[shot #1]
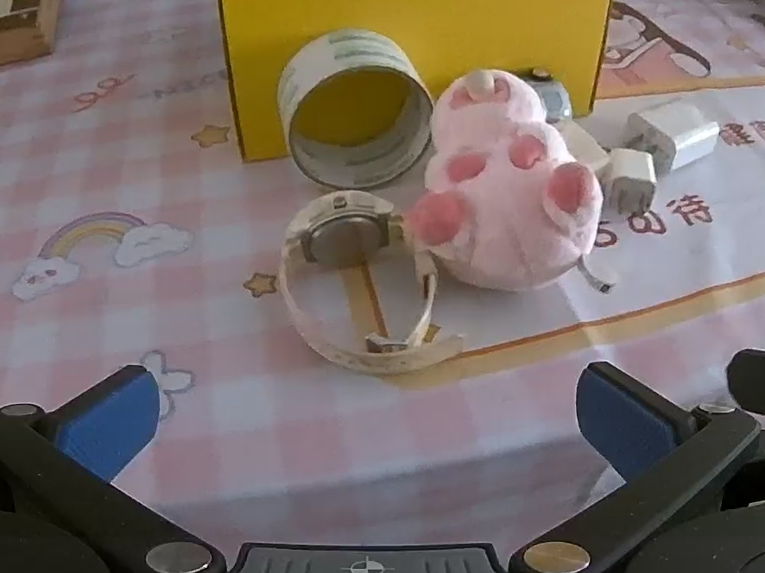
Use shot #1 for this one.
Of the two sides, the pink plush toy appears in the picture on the right.
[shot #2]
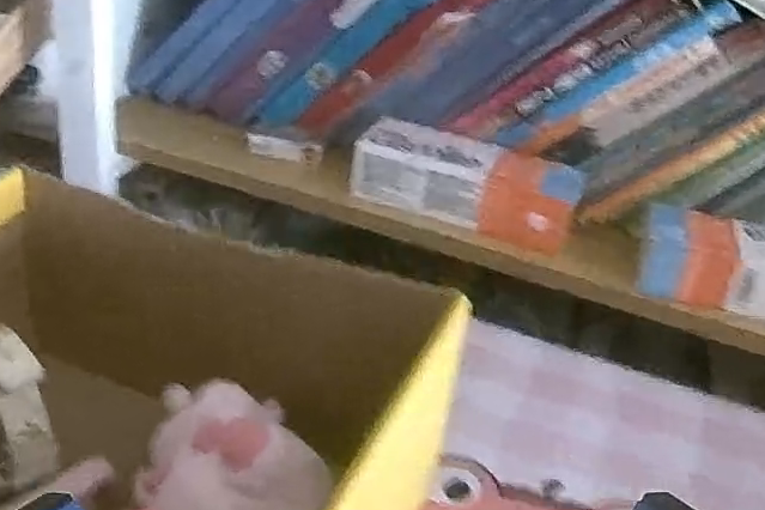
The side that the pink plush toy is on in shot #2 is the left.
